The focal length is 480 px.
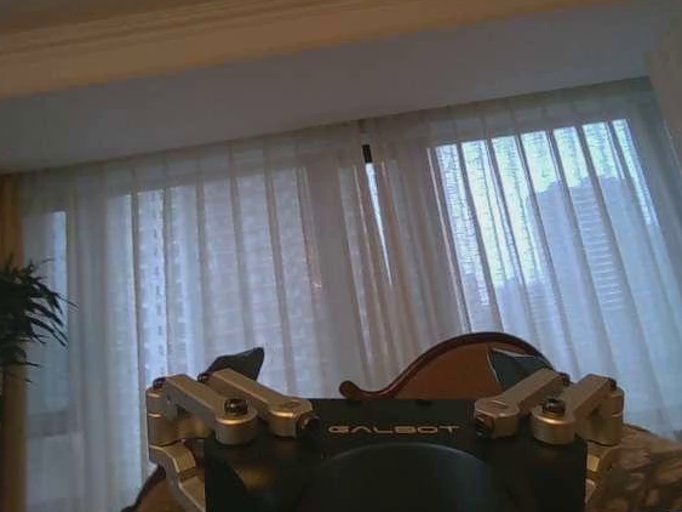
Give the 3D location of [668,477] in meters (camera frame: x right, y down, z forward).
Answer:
(0.682, 0.462, 0.964)

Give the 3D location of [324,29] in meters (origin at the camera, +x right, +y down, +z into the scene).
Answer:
(-0.065, -0.880, 1.823)

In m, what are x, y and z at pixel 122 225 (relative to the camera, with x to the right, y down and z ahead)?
(-1.225, -0.174, 2.687)

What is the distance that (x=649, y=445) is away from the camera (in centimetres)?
113.5

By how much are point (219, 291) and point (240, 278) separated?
130mm

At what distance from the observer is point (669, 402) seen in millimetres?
2289

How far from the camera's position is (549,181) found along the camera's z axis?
8.520 ft

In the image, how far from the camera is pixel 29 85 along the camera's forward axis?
1869mm

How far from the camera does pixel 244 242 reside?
261.6 centimetres

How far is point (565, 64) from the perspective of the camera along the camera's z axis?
7.156ft

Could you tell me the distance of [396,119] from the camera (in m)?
2.75

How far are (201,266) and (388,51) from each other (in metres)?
1.47

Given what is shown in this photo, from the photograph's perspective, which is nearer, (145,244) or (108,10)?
(108,10)

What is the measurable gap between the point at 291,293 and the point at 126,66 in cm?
129.8

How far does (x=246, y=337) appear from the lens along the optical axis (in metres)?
2.49

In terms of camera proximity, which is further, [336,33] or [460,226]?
[460,226]

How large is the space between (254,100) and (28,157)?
121.3 centimetres

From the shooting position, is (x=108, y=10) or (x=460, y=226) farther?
(x=460, y=226)

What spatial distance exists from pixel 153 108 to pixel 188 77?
0.30 metres

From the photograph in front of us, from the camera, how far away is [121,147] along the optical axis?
242.7 cm

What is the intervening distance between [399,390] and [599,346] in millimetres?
1233
